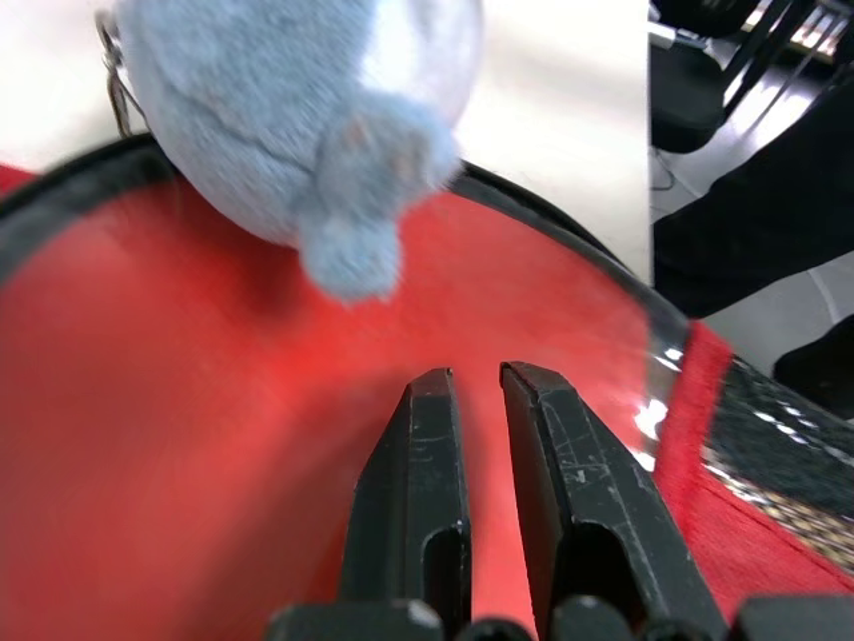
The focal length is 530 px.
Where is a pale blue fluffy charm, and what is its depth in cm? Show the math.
Location: (307, 114)
Opposite edges: (164, 150), (457, 150)
Size in pixels = 457 - 164 = 293 px
True size ≈ 5.1 cm
Depth = focal length × true size / size in pixels = 530 × 5.1 / 293 = 9.2 cm
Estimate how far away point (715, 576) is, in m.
0.11
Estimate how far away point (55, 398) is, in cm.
10.3
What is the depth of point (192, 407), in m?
0.10
